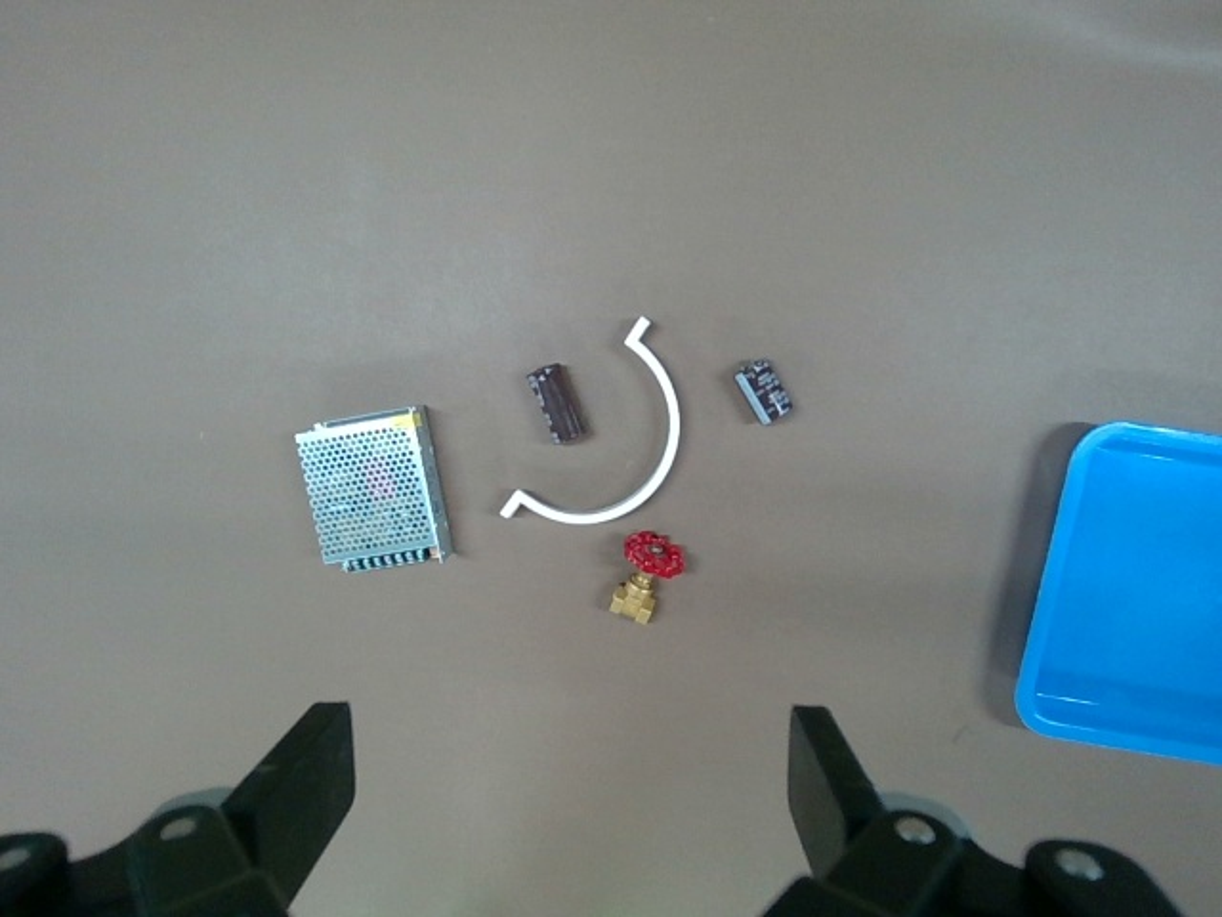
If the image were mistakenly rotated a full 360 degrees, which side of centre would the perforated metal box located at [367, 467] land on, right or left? left
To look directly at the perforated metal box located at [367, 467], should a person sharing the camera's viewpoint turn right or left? left
